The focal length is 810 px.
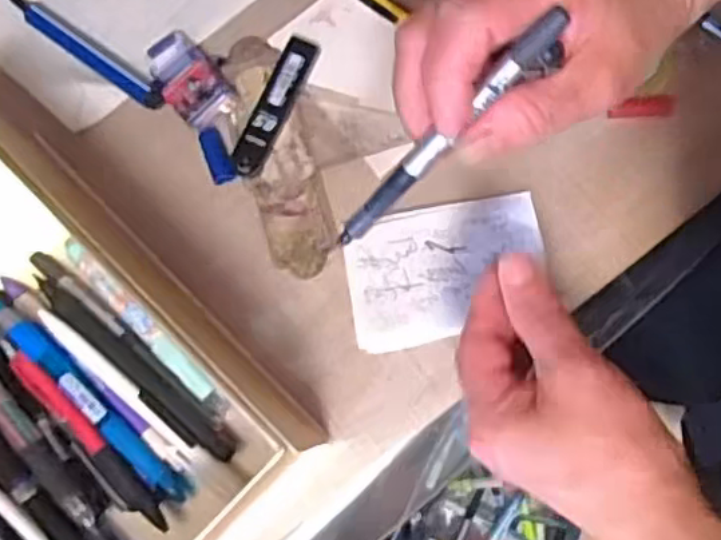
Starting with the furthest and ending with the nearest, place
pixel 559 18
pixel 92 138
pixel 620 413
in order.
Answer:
pixel 92 138, pixel 620 413, pixel 559 18

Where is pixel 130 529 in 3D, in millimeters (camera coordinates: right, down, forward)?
(-118, 135, 453)

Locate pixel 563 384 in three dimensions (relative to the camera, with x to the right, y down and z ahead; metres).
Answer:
(0.077, 0.043, 0.302)

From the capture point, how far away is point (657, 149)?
0.451 metres

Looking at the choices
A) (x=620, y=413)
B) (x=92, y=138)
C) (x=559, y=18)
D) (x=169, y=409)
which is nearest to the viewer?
(x=559, y=18)

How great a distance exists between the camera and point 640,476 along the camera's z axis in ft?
0.927

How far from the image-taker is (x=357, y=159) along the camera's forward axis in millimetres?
459

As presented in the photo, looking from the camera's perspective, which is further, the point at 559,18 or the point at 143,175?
the point at 143,175

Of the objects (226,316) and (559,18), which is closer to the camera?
(559,18)

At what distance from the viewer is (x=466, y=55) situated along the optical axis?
10.28 inches

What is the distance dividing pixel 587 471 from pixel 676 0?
0.181m

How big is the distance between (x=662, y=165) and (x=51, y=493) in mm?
366

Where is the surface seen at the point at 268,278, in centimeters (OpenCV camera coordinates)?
(-4.9, 0.4, 45.9)

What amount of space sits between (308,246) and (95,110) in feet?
0.473

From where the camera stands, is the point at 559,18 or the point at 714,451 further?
the point at 714,451

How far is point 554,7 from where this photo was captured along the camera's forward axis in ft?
0.869

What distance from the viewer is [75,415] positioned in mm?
436

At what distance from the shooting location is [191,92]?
0.461m

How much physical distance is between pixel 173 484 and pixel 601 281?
0.249 meters

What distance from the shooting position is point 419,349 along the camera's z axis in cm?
44.4

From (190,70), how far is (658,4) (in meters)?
0.266

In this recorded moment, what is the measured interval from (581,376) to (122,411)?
24.7 centimetres

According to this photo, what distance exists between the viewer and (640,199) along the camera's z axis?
448 millimetres
